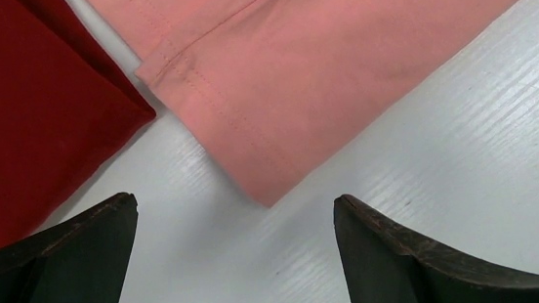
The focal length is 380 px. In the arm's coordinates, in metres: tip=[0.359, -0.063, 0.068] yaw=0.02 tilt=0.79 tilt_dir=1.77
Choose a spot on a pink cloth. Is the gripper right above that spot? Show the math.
Pink cloth: pixel (279, 31)
Spot straight below the gripper: (252, 181)
Gap right in the image: about 0.012 m
Gap up in the image: about 0.073 m
Image right, in the arm's axes = (cos(yaw), sin(yaw)) = (cos(0.02), sin(0.02)) = (1.000, 0.020)
Image up, in the arm's axes = (-sin(yaw), cos(yaw)) = (-0.020, 1.000)
Move = gap right * image right + gap up * image up = 0.012 * (1.000, 0.020) + 0.073 * (-0.020, 1.000) = (0.011, 0.073) m
Target = tip + move = (0.359, -0.063) + (0.011, 0.073) = (0.370, 0.010) m
Length of the move = sqrt(0.011^2 + 0.073^2) = 0.074 m
Lined up (within 0.02 m)? 0.074 >= 0.02, so no
